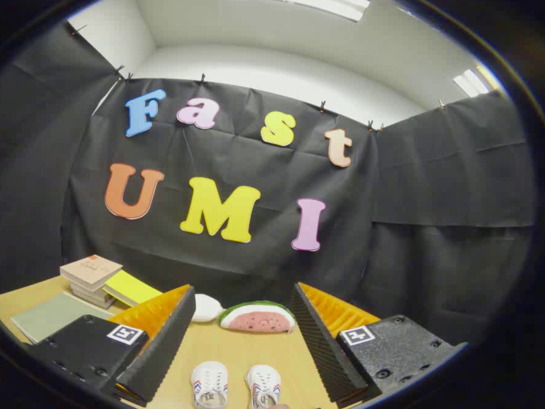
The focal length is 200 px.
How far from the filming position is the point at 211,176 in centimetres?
89.8

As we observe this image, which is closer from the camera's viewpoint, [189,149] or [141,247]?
[141,247]

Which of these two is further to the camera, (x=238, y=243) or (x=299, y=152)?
(x=299, y=152)

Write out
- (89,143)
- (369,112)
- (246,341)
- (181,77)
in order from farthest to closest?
(369,112) > (181,77) > (89,143) > (246,341)

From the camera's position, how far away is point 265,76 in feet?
3.516

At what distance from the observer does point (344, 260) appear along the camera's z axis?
1.016 m

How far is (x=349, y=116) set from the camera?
3.879 ft

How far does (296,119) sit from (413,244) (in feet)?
3.313

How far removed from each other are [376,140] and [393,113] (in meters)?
0.519

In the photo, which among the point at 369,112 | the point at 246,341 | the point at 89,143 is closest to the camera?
the point at 246,341

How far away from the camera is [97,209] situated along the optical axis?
71.1 cm

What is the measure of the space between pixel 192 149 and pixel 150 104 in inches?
19.26

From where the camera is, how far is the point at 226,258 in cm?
86.5

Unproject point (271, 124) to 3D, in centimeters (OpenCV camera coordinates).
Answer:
(0.6, -51.0, 101.6)

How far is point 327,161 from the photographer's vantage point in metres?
1.072

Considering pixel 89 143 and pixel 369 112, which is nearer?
pixel 89 143

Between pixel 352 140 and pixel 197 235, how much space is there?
112.2cm

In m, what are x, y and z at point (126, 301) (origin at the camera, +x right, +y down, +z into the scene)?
(-0.474, 0.376, 0.440)

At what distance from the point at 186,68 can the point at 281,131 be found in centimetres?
89.8

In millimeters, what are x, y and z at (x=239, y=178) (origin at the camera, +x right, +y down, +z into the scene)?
(-155, -145, 932)

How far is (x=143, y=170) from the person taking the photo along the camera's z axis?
0.817 meters

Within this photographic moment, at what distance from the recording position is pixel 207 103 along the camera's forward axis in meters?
0.937

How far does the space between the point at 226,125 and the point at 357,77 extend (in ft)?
4.344
